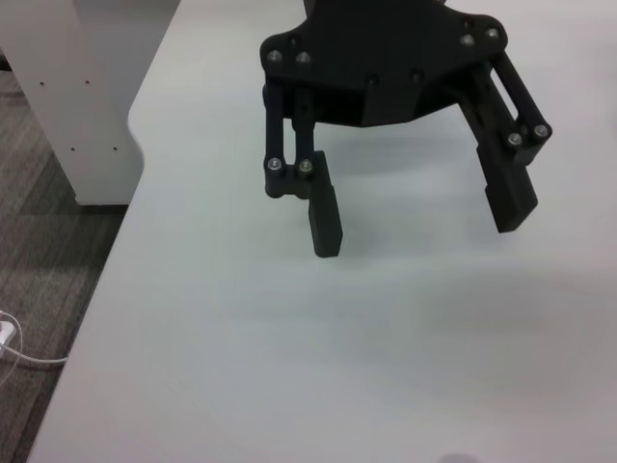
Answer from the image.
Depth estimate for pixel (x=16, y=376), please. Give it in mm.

1243

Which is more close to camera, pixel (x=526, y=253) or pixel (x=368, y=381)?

pixel (x=368, y=381)

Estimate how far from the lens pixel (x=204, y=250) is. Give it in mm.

286

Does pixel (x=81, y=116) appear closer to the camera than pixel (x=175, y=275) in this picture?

No.

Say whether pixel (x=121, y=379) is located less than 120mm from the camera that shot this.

No.

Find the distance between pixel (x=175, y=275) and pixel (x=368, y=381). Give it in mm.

105

